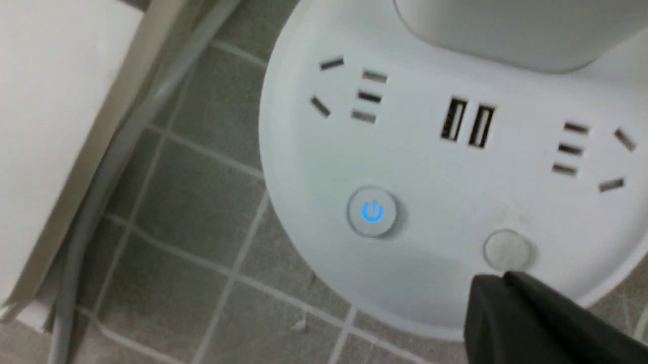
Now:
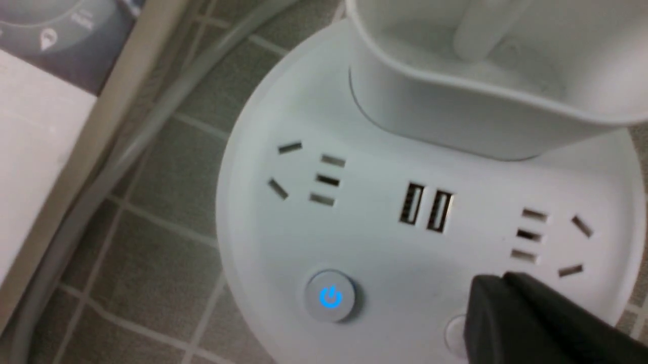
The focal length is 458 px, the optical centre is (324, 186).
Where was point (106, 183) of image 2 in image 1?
[150, 110]
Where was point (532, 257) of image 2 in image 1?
[573, 171]
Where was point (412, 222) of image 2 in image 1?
[454, 138]
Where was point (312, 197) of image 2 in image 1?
[353, 114]
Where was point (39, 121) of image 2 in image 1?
[87, 41]
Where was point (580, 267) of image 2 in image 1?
[621, 181]
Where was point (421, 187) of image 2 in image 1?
[463, 102]
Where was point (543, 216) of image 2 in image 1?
[585, 130]
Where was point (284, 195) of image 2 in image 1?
[326, 113]
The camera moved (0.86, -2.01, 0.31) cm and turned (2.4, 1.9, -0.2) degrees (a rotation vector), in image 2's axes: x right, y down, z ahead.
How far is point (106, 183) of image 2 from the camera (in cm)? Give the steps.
In image 1: (150, 110)
Lens distortion: small
Without the rotation = (150, 110) rotated by (-2.4, -1.9, 0.2) degrees = (134, 128)
Disparity in y = 128 - 183 = -55 px
Pixels from centre = 128 - 186 = -58 px
Depth = (focal length * move down - pixels from centre * move ahead) / disparity = (458 * (-2.01) - (-58) * 0.31) / (-55) = (-920.58 - (-17.98)) / (-55) = -902.6 / (-55) = 16.4 cm
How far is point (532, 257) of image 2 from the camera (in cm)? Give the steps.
In image 1: (573, 171)
Lens distortion: small
Without the rotation = (573, 171) rotated by (-2.4, -1.9, 0.2) degrees = (554, 191)
Disparity in y = 191 - 257 = -66 px
Pixels from centre = 191 - 186 = 5 px
Depth = (focal length * move down - pixels from centre * move ahead) / disparity = (458 * (-2.01) - 5 * 0.31) / (-66) = (-920.58 - 1.55) / (-66) = -922.13 / (-66) = 14.0 cm
